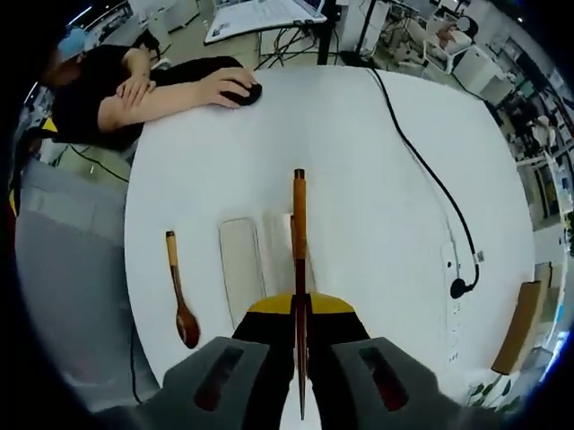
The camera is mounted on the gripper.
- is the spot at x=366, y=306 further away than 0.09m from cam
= yes
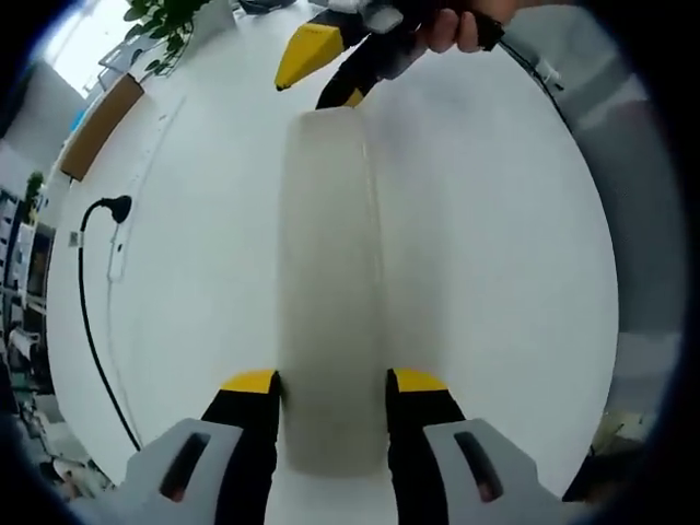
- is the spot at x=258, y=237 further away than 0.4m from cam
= no
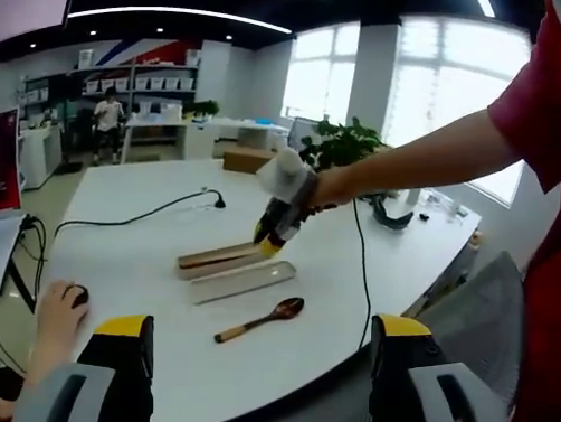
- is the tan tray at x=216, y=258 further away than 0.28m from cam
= yes
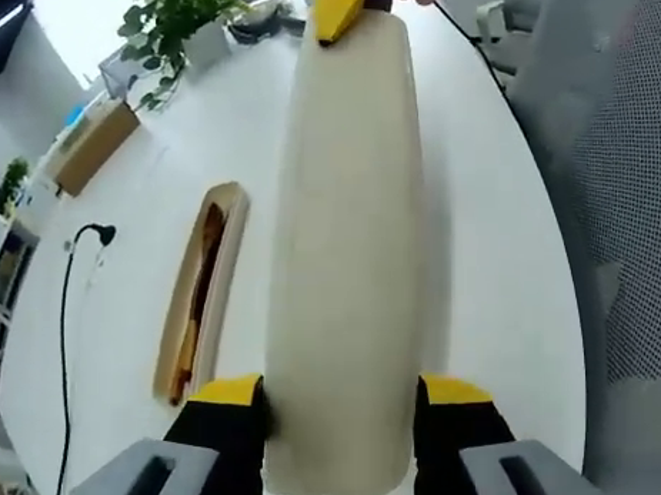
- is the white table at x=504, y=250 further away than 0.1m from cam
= yes
